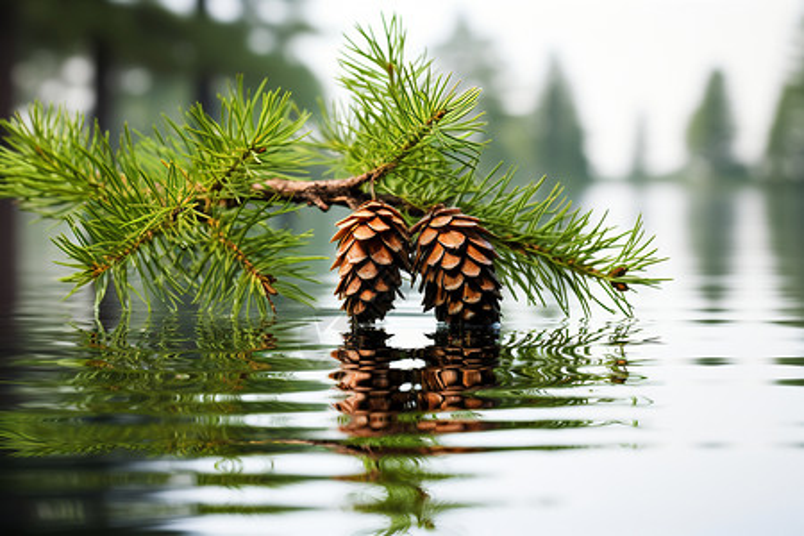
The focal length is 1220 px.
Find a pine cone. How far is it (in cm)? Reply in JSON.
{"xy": [370, 259], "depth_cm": 54.8}
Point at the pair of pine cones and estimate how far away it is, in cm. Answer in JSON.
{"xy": [420, 256], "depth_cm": 55.6}
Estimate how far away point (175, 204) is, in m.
0.56
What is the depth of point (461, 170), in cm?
58.8
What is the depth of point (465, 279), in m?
0.55
